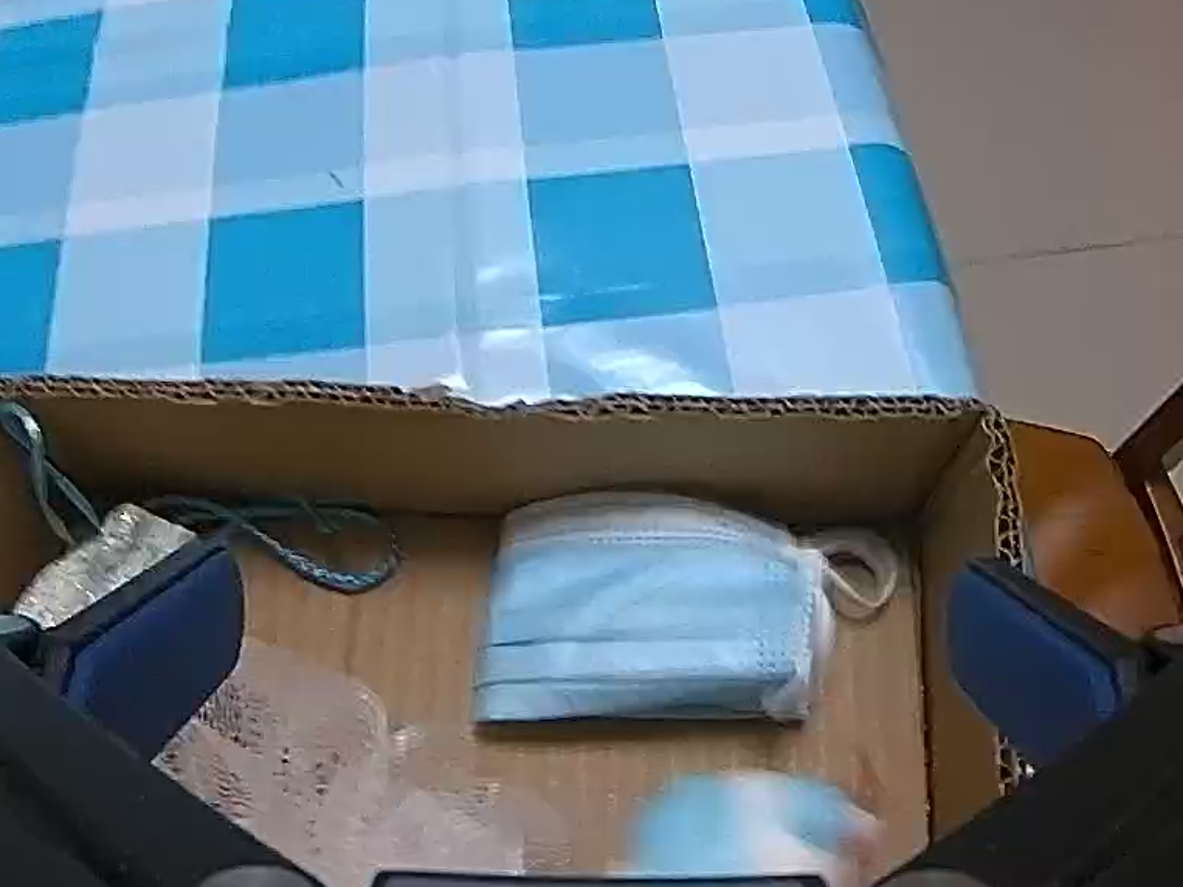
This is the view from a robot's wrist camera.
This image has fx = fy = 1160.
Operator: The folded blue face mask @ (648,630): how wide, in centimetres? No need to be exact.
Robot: 5
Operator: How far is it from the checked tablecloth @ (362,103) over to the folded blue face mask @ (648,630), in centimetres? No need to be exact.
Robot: 22
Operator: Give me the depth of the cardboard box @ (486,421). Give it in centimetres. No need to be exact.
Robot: 25
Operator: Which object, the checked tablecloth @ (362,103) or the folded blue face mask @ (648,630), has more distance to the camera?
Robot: checked tablecloth
